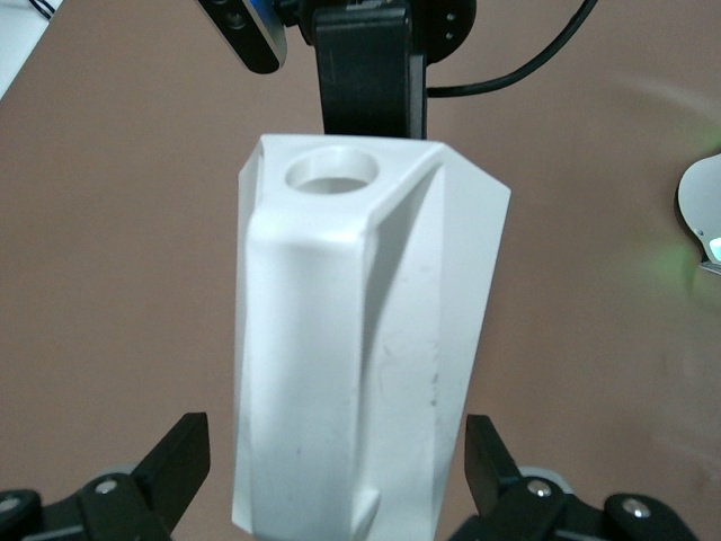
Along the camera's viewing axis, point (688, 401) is 560 millimetres out.
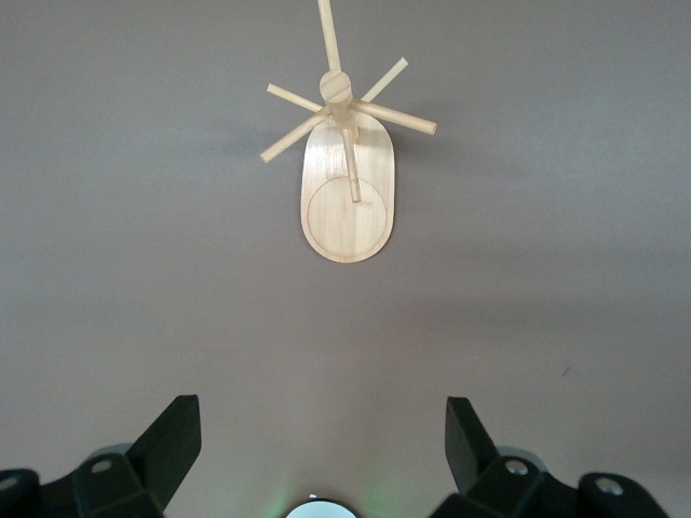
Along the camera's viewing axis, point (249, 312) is 662 millimetres out.
